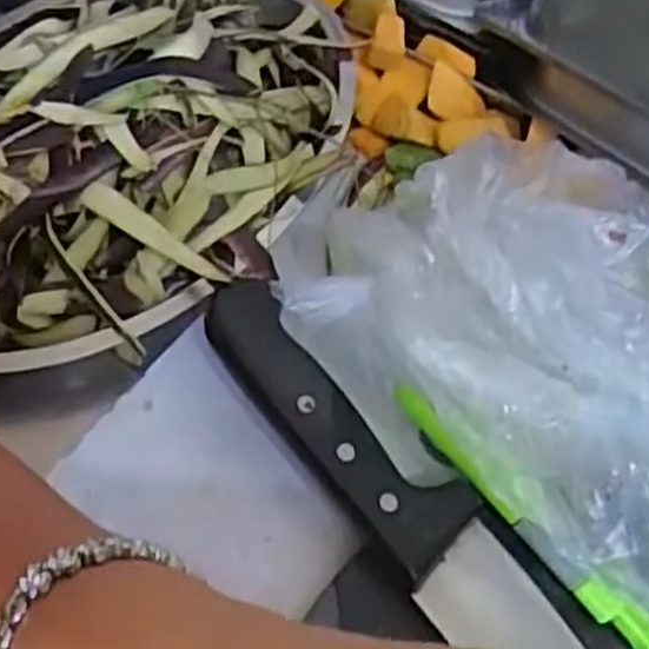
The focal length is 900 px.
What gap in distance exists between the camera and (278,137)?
443 mm

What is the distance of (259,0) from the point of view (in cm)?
49.1

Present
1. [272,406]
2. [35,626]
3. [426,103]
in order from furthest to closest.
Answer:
[426,103] > [272,406] > [35,626]

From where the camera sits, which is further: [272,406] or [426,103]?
[426,103]

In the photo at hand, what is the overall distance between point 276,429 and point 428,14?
0.905 ft

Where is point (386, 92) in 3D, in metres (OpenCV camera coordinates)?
(0.033, -0.132, 0.510)

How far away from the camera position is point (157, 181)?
39.6cm

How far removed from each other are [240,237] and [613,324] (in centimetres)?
16.4

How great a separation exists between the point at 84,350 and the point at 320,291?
0.353 ft

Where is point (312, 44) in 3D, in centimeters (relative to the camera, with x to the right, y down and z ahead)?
(-0.8, -15.1, 47.6)

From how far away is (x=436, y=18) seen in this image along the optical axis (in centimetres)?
52.4

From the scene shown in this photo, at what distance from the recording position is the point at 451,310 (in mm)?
378

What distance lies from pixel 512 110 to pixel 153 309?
0.829 ft

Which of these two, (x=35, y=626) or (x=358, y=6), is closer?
(x=35, y=626)

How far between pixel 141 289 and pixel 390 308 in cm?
12.0

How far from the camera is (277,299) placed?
397 mm

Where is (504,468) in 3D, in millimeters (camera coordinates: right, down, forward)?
(63, 51, 341)

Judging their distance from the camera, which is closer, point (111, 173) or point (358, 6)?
point (111, 173)

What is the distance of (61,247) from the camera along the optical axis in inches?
15.57

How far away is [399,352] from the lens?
0.337 m

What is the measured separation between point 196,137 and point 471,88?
19.0 centimetres

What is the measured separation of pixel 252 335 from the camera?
0.386m

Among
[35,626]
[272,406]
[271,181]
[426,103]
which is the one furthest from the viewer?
[426,103]
